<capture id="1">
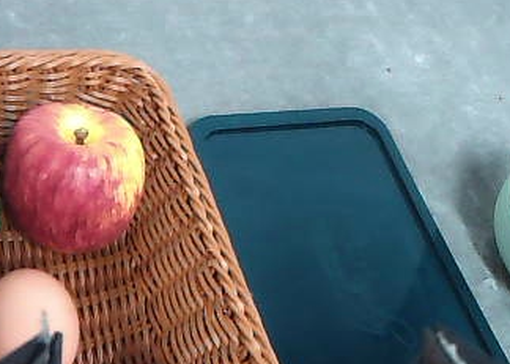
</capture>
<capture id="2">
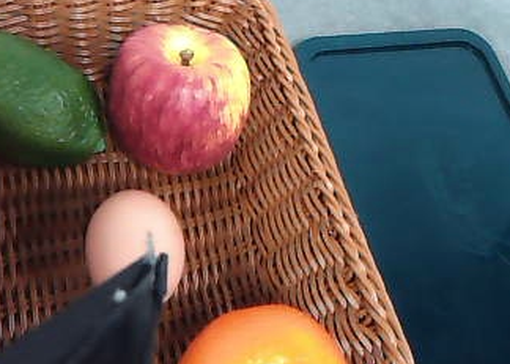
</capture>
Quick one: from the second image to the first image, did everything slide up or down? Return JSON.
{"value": "down"}
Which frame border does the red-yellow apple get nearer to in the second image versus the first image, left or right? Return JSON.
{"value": "right"}
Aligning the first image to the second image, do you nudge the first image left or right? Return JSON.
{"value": "right"}
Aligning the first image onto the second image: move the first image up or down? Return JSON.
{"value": "up"}
